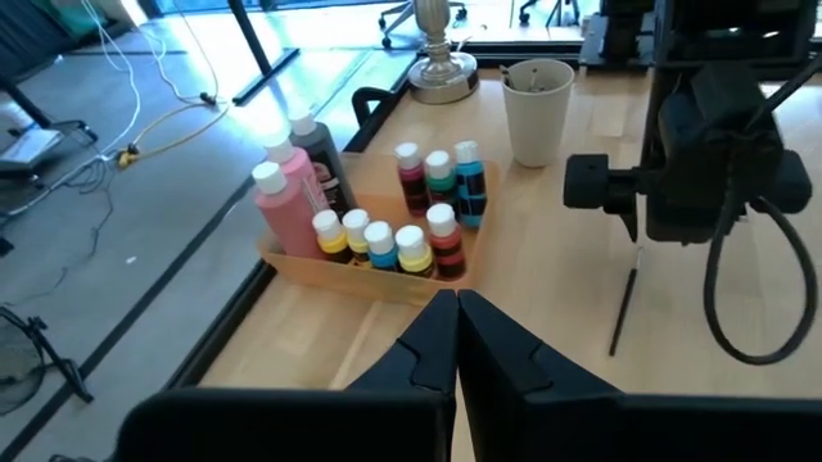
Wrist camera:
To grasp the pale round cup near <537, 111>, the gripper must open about 0.072 meters.
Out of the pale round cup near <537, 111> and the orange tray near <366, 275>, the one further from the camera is the pale round cup.
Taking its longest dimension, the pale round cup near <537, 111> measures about 0.139 meters.
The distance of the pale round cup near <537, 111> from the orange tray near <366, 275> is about 0.285 meters.
